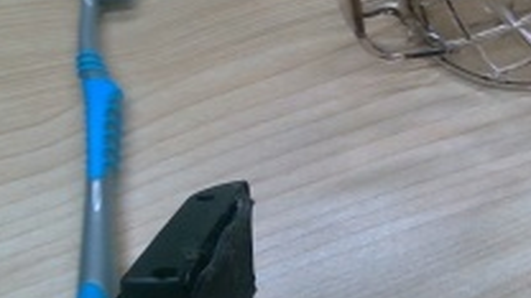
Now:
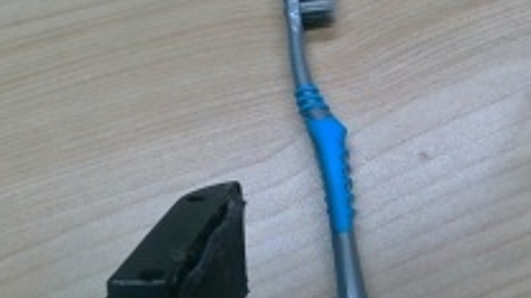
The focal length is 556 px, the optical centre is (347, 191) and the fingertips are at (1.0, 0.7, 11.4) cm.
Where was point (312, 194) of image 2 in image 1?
[82, 154]
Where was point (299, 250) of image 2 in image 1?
[60, 206]
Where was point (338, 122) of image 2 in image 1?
[113, 84]
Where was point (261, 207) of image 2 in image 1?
[25, 166]
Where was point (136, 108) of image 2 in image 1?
out of view
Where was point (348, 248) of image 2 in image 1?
[99, 196]
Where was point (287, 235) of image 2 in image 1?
[49, 193]
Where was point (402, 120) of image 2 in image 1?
[186, 89]
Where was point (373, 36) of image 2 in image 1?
[172, 17]
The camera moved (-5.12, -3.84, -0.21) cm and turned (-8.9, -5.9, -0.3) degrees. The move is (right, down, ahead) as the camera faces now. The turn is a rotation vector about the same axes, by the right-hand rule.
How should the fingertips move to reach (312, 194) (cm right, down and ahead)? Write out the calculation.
Match in image 1: (82, 154)
Lens distortion: small
Corrected for the turn = (82, 154) rotated by (8.9, 5.9, 0.3) degrees = (145, 68)
Disparity in x = 145 − 312 = -167 px
Pixels from centre = 145 − 347 = -202 px
Depth = (focal length × move right − pixels from centre × move ahead) / disparity = (556 × (-5.12) − (-202) × (-0.21)) / (-167) = (-2846.72 − 42.42) / (-167) = -2889.14 / (-167) = 17.3 cm
Right of the camera = (x − centre x) × depth / focal length = (312 − 347) × 17.3 / 556 = -1.1 cm
Down from the camera = (y − centre y) × depth / focal length = (194 − 191) × 17.3 / 556 = 0.1 cm
Offset = (right, down, depth) − fingertips = (-1.1, 0.1, 17.3) − (1.0, 0.7, 11.4) = (-2.1, -0.6, 5.9) cm
Would closing now pinch that exact spot? no
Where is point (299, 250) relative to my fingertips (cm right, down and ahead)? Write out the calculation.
Match in image 1: (60, 206)
Lens distortion: small
Corrected for the turn = (60, 206) rotated by (8.9, 5.9, 0.3) degrees = (127, 119)
Disparity in x = 127 − 299 = -172 px
Pixels from centre = 127 − 347 = -220 px
Depth = (focal length × move right − pixels from centre × move ahead) / disparity = (556 × (-5.12) − (-220) × (-0.21)) / (-172) = (-2846.72 − 46.2) / (-172) = -2892.92 / (-172) = 16.8 cm
Right of the camera = (x − centre x) × depth / focal length = (299 − 347) × 16.8 / 556 = -1.5 cm
Down from the camera = (y − centre y) × depth / focal length = (250 − 191) × 16.8 / 556 = 1.8 cm
Offset = (right, down, depth) − fingertips = (-1.5, 1.8, 16.8) − (1.0, 0.7, 11.4) = (-2.5, 1.1, 5.4) cm
Would closing now pinch that exact spot? no
